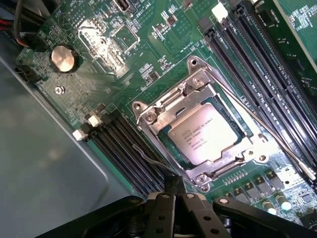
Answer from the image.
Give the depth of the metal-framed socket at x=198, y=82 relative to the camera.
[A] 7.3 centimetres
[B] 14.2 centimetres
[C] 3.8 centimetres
[B] 14.2 centimetres
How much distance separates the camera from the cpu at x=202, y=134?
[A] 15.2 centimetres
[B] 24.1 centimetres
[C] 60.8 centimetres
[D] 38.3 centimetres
[A] 15.2 centimetres
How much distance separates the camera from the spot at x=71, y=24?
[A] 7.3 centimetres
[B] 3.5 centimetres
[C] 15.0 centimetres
[C] 15.0 centimetres
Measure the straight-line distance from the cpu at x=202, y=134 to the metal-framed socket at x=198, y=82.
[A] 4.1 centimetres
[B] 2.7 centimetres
[A] 4.1 centimetres
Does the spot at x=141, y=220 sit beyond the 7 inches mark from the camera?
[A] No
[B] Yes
[A] No
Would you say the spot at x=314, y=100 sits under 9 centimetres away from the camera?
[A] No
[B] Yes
[A] No
